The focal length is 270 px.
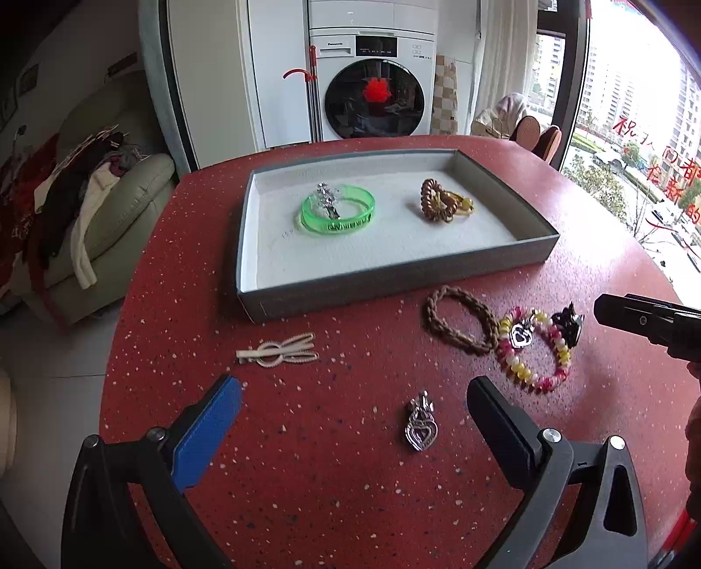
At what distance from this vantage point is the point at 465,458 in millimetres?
128

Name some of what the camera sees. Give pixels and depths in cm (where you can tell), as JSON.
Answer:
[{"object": "red table", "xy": [351, 504], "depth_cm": 11.6}, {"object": "cream hair clip", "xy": [278, 349], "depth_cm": 17.5}, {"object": "silver heart pendant", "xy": [421, 423], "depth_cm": 14.0}, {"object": "brown coil tie", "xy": [438, 201]}, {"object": "grey tray", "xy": [394, 285], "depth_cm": 19.4}, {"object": "green bangle", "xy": [340, 215]}]

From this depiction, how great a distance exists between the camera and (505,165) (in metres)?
0.395

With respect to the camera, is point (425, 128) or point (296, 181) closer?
point (296, 181)

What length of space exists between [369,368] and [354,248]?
0.112 metres

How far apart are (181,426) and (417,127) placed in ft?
4.918

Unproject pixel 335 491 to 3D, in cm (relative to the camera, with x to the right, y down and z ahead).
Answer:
(-1.0, 10.5, 12.1)

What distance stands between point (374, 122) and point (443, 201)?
1.145 metres

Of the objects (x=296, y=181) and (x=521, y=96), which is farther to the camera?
(x=521, y=96)

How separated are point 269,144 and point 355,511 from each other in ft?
4.722

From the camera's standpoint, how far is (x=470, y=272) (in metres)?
0.206

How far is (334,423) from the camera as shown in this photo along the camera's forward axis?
0.482 ft

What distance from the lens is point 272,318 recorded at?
0.191 m

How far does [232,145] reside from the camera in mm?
844

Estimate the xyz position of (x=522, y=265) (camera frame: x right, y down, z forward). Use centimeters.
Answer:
(16.2, -3.3, 22.2)

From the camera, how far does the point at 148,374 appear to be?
0.164 m

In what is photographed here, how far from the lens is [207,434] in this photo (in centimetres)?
7.4

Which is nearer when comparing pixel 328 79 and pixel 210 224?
pixel 210 224
